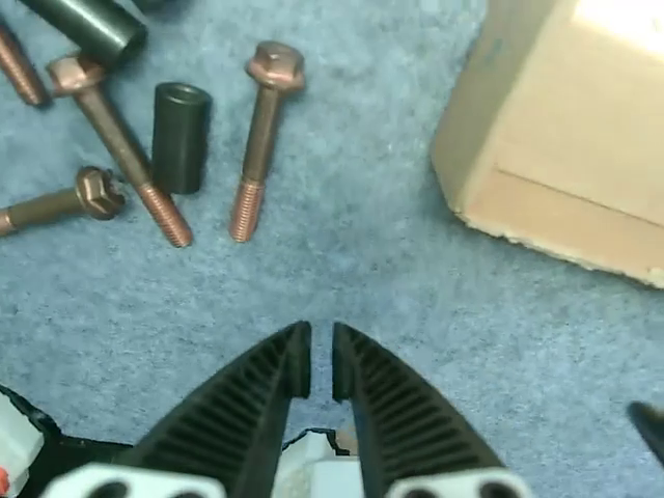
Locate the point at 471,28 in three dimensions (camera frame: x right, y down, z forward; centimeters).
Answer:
(4.0, -7.0, 14.9)

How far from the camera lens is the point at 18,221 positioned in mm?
181

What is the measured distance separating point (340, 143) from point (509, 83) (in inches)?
2.78

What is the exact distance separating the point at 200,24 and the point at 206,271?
0.097m

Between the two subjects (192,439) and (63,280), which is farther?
(63,280)

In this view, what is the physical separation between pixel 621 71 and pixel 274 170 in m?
0.123

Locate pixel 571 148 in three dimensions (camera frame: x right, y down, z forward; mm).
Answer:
(81, -36, 167)

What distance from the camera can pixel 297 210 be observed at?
0.605 ft

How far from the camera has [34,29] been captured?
15.2 centimetres

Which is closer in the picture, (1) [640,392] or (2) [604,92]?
(2) [604,92]

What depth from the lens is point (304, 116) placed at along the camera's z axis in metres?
0.165

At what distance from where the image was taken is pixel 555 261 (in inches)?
7.67

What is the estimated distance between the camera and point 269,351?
0.112 m

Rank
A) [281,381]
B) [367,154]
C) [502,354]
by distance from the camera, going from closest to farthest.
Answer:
[281,381]
[367,154]
[502,354]

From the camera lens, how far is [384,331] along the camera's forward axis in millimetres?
216

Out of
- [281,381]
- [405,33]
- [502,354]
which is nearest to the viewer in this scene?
[281,381]

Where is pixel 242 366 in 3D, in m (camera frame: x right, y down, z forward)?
(-0.023, 0.026, 0.104)

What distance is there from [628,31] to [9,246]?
245mm

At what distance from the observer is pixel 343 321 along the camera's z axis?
8.41 inches

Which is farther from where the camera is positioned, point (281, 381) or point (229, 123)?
point (229, 123)

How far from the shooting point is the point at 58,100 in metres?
0.164

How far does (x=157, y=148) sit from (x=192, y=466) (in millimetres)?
113

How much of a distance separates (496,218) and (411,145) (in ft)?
0.164
